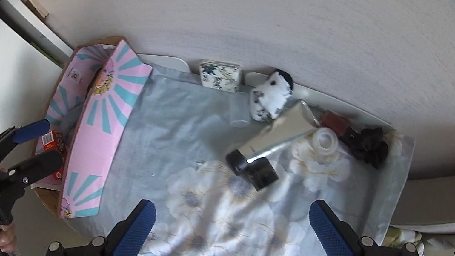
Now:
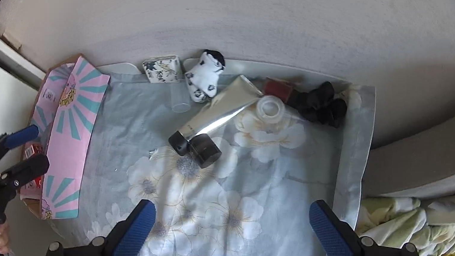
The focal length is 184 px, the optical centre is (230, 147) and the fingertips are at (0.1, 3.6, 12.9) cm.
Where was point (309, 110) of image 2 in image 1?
[361, 151]
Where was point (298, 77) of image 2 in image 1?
[353, 115]
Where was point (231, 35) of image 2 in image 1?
[311, 63]
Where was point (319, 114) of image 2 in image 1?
[366, 155]
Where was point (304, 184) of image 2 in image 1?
[341, 214]
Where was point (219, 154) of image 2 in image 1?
[277, 180]
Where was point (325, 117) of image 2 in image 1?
[371, 159]
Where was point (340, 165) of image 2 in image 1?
[373, 202]
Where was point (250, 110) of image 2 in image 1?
[307, 138]
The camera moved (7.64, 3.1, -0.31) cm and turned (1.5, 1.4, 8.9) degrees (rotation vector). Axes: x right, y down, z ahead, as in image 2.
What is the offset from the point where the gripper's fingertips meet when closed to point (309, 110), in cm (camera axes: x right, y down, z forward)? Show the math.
In image 1: (361, 151)
Lens distortion: too large to triangulate
Depth ≈ 23.6 cm
Right of the camera ≈ 11.1 cm
Down from the camera ≈ -5.1 cm
Offset = (right, down, depth) − fingertips = (11.1, -5.1, 23.6) − (0.1, 3.6, 12.9) = (11.0, -8.7, 10.7) cm
Between the fingers? no
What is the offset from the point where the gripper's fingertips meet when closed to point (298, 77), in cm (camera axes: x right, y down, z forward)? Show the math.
In image 1: (353, 115)
Lens distortion: too large to triangulate
Depth ≈ 24.9 cm
Right of the camera ≈ 10.3 cm
Down from the camera ≈ -10.5 cm
Offset = (right, down, depth) − fingertips = (10.3, -10.5, 24.9) − (0.1, 3.6, 12.9) = (10.2, -14.1, 12.0) cm
Between the fingers? no
